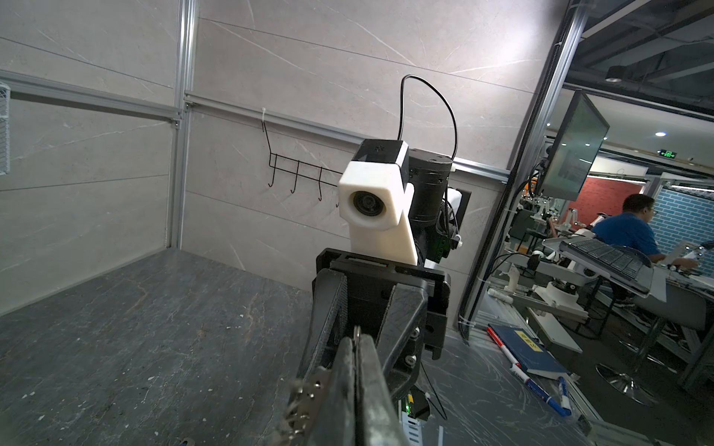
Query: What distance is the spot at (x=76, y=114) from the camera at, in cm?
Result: Approx. 55.3cm
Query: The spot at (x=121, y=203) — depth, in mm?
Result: Approx. 689mm
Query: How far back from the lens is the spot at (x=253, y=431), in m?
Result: Approx. 0.407m
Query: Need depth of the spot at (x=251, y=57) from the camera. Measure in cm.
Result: Approx. 75.4cm
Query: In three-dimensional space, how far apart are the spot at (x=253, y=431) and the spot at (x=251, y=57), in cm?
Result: Approx. 85.8cm
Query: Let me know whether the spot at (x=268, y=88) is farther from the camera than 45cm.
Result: Yep
